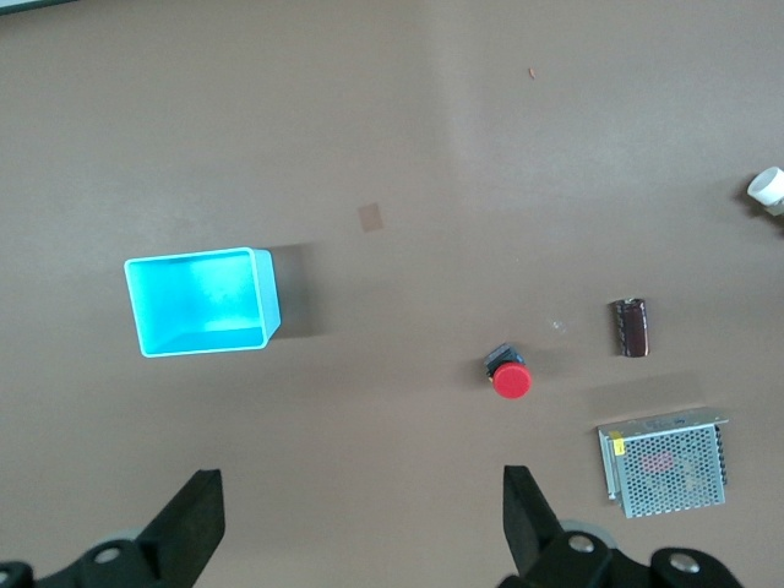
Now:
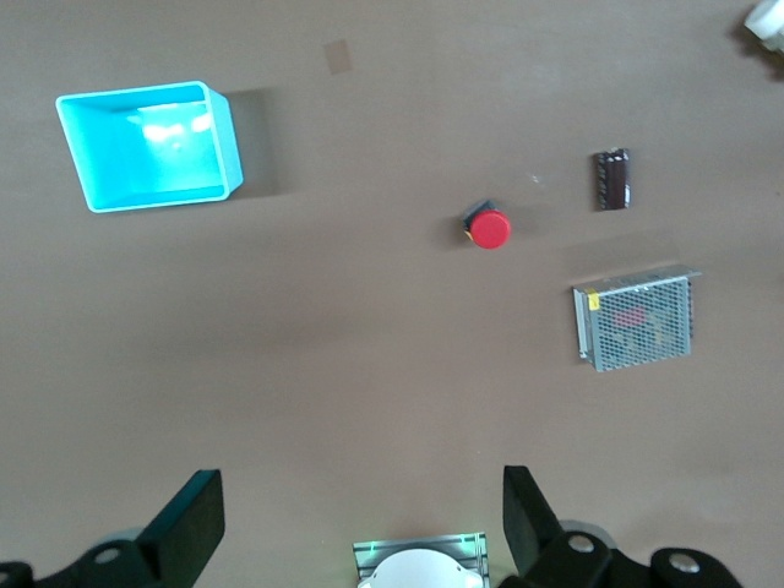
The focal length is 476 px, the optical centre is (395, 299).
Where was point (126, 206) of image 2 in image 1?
[175, 352]
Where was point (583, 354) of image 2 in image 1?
[612, 495]
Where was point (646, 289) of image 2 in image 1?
[672, 436]
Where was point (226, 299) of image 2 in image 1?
[259, 430]
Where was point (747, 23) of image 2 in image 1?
[750, 192]
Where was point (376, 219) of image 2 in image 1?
[403, 360]
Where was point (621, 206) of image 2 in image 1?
[641, 351]
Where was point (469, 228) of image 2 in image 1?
[492, 376]
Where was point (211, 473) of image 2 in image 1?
on the gripper
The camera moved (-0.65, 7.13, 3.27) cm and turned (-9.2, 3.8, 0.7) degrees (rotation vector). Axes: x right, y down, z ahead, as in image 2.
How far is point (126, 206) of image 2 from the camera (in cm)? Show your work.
Same point in image 1: (175, 352)
Lens distortion: small
Without the rotation = (175, 352) rotated by (9.2, -3.8, -0.7) degrees = (137, 279)
Disparity in y = 279 − 206 = 73 px
Pixels from centre = 279 − 299 = -20 px
Depth = (focal length × move down − pixels from centre × move ahead) / disparity = (476 × 7.13 − (-20) × 3.27) / 73 = (3393.88 − (-65.4)) / 73 = 3459.28 / 73 = 47.4 cm
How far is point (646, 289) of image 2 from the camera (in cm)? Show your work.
Same point in image 1: (672, 436)
Lens distortion: small
Without the rotation = (672, 436) rotated by (9.2, -3.8, -0.7) degrees = (625, 350)
Disparity in y = 350 − 289 = 61 px
Pixels from centre = 350 − 299 = 51 px
Depth = (focal length × move down − pixels from centre × move ahead) / disparity = (476 × 7.13 − 51 × 3.27) / 61 = (3393.88 − 166.77) / 61 = 3227.11 / 61 = 52.9 cm
